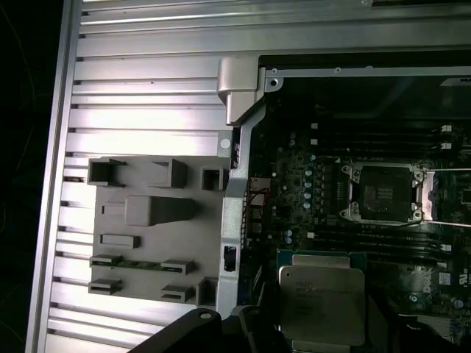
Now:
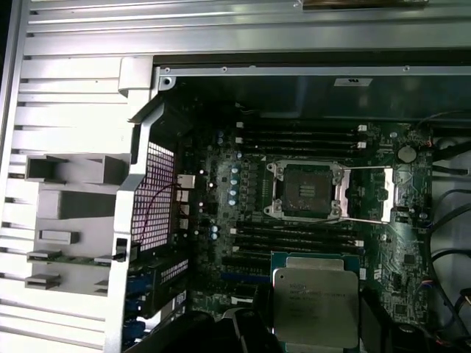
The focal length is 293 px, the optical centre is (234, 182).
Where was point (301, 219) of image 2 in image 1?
[379, 222]
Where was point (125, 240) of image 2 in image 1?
[234, 249]
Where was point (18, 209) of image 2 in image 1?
[74, 213]
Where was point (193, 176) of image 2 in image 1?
[268, 179]
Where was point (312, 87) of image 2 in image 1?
[414, 88]
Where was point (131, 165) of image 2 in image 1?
[231, 170]
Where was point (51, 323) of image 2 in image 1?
[114, 329]
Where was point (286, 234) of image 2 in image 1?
[364, 238]
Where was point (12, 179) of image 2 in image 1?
[68, 182]
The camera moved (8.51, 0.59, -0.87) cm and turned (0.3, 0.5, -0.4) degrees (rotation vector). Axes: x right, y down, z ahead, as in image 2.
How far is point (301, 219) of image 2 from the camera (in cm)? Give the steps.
Match in image 1: (379, 222)
Lens distortion: small
With the camera's turn undone = (379, 222) rotated by (-0.3, -0.5, 0.4) degrees = (376, 224)
Shift in x = 376 - 301 = 75 px
Pixels from centre = 376 - 234 = 142 px
Depth = (focal length * move right - pixels from centre * move ahead) / shift = (293 * 8.51 - 142 * (-0.87)) / 75 = (2493.43 - (-123.54)) / 75 = 2616.97 / 75 = 34.9 cm
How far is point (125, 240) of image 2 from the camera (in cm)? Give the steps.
Match in image 1: (234, 249)
Lens distortion: small
With the camera's turn undone = (234, 249) rotated by (-0.3, -0.5, 0.4) degrees = (231, 251)
Shift in x = 231 - 125 = 106 px
Pixels from centre = 231 - 234 = -3 px
Depth = (focal length * move right - pixels from centre * move ahead) / shift = (293 * 8.51 - (-3) * (-0.87)) / 106 = (2493.43 - 2.61) / 106 = 2490.82 / 106 = 23.5 cm
